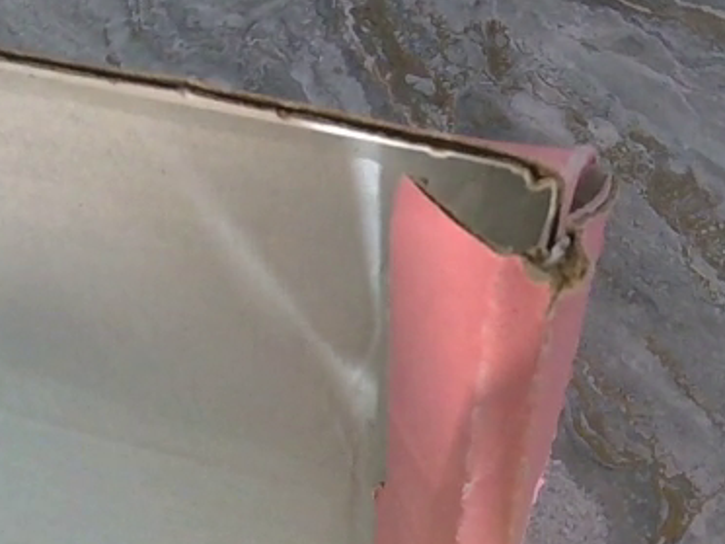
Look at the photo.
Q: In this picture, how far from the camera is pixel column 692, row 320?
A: About 34.6 centimetres.
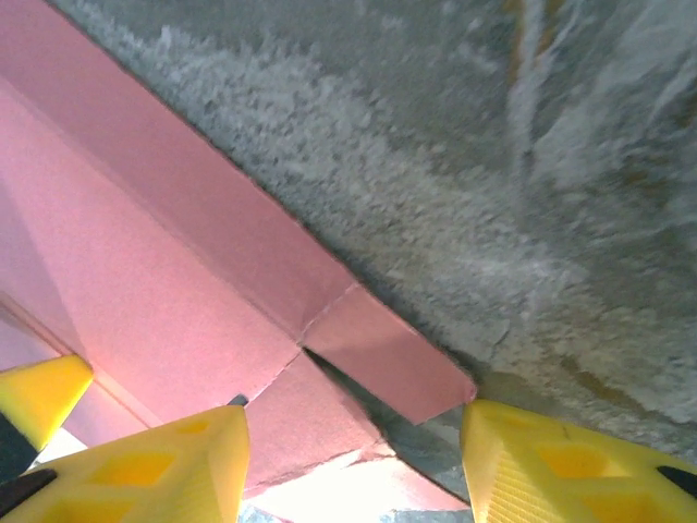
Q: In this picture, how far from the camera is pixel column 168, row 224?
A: About 10.4 centimetres.
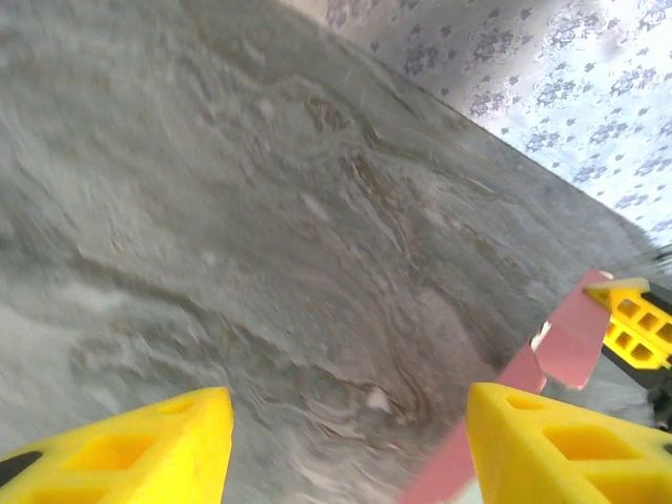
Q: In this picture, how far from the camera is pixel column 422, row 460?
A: About 34.3 centimetres.
